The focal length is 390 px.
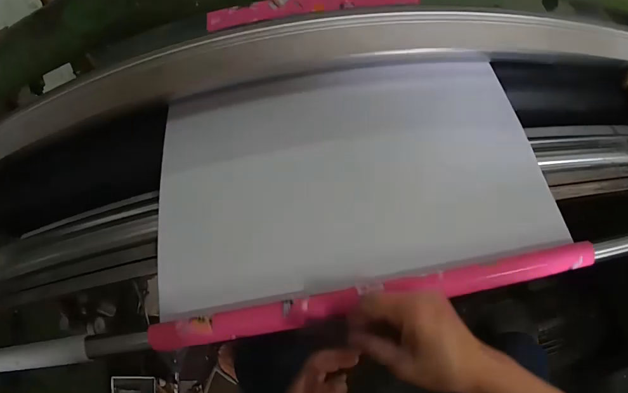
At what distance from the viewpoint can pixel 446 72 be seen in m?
0.519

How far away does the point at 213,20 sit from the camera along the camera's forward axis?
2.584ft

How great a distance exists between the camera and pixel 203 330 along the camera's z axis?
34.0cm

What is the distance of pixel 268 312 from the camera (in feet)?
1.119

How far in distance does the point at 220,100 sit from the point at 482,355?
1.473ft

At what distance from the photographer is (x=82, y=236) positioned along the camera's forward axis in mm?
452

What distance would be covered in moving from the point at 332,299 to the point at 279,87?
1.027ft

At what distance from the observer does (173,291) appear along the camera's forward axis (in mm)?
386

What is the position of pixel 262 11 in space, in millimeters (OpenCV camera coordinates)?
(-127, -412, 794)

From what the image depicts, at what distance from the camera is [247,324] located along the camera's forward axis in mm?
337

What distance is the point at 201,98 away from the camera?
52.6 centimetres

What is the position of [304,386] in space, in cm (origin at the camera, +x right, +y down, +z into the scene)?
(-1.5, 18.7, 35.5)

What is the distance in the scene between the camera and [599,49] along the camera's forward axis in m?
0.357

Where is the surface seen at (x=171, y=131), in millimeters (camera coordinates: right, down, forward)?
(-193, -92, 495)
